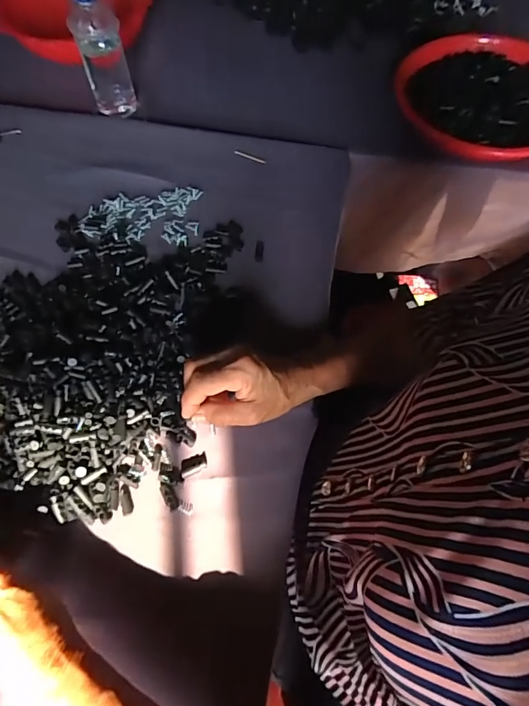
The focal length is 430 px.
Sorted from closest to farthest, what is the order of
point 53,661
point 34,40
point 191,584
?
1. point 53,661
2. point 191,584
3. point 34,40

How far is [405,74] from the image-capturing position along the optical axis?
644mm

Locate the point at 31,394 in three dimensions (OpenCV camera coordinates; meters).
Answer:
(-0.221, 0.038, 0.393)

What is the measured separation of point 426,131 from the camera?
0.59 metres

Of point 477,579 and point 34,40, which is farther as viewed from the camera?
point 34,40

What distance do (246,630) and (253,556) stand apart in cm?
5.4

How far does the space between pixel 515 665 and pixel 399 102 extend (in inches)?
25.41

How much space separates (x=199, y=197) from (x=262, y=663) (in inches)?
19.29

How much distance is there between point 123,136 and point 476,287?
49.5 cm

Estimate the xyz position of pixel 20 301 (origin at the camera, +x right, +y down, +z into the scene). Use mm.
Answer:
(-278, -58, 466)

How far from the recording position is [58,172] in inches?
21.77

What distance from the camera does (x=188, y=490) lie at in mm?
399

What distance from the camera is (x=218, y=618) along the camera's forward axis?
363 millimetres

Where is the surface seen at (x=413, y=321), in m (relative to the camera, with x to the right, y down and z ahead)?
(0.142, -0.032, 0.430)

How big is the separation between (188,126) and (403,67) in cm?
33.7

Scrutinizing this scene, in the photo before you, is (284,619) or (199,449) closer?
(199,449)

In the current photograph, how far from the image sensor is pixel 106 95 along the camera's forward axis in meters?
0.62

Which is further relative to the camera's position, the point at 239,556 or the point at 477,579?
the point at 239,556

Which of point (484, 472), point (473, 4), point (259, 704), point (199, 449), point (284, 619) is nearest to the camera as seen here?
point (484, 472)

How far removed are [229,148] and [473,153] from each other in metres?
0.33

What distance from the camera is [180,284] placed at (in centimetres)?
47.6

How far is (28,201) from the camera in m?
0.53

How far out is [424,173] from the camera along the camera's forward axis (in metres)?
0.62
